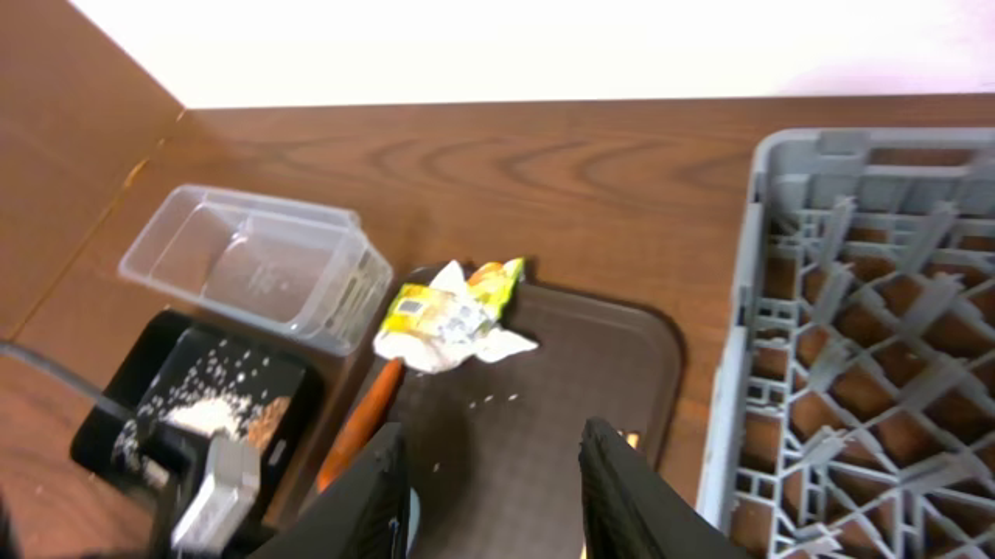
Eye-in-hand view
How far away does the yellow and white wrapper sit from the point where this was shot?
46.9 centimeters
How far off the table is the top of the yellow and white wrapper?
3.6 centimeters
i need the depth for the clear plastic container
61.1 centimeters
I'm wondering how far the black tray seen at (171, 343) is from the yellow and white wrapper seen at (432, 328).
38.2 centimeters
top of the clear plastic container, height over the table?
9.7 centimeters
